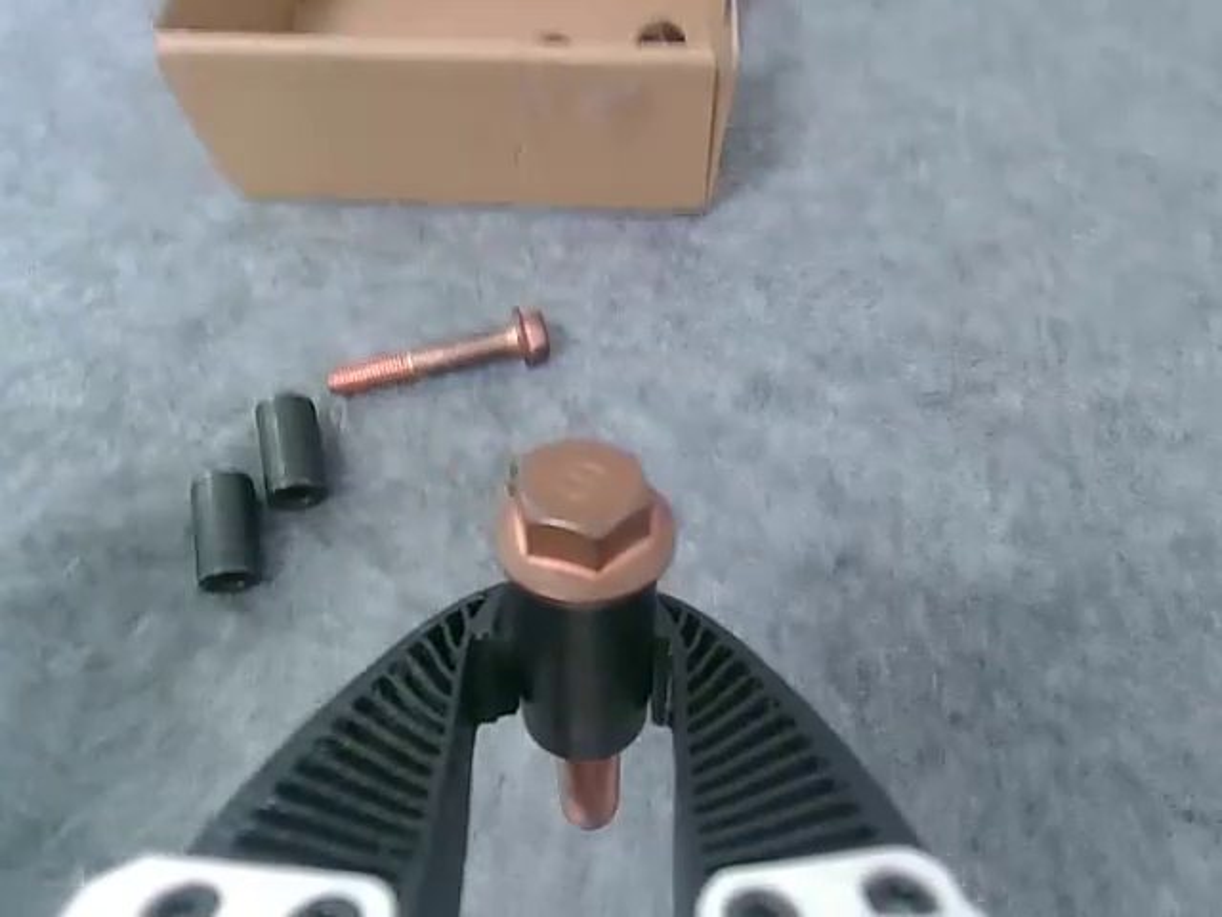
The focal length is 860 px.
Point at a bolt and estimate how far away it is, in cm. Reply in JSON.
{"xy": [524, 342], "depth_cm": 28.4}
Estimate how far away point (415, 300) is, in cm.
31.0
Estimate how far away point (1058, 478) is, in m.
0.272
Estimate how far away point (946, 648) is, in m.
0.248
